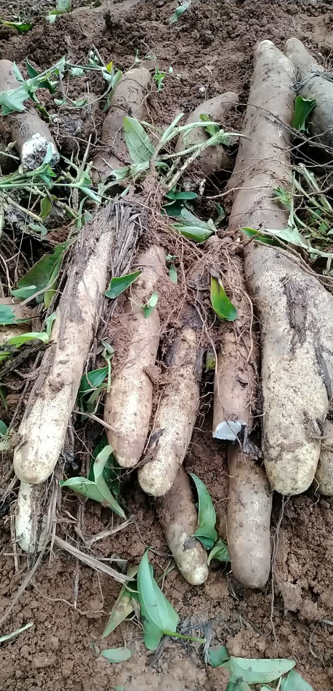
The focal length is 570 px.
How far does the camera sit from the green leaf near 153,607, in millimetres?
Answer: The depth is 618 millimetres.
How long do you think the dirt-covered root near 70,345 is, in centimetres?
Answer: Best guess, 34.4 centimetres.
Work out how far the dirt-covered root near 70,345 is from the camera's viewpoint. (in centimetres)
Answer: Around 68.1 centimetres.
